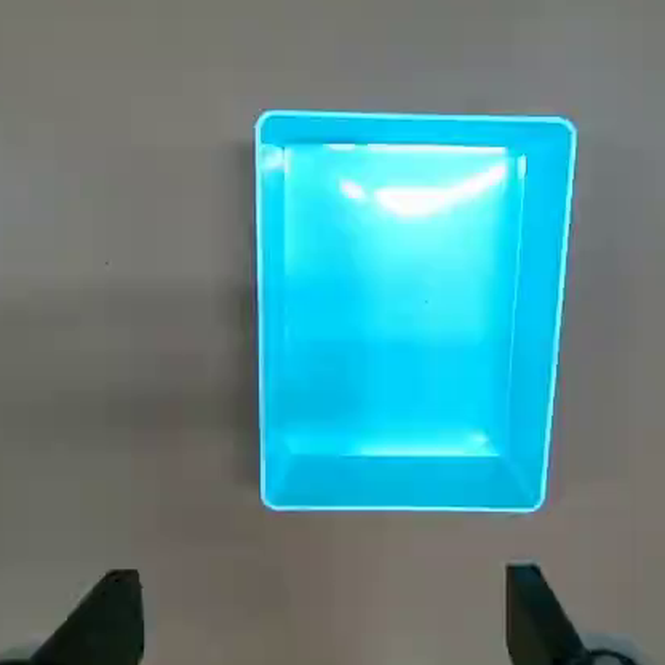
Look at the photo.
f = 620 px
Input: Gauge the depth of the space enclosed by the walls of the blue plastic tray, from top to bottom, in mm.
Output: 98
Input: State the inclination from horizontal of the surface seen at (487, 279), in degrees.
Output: 1
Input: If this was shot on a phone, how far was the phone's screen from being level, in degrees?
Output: 10
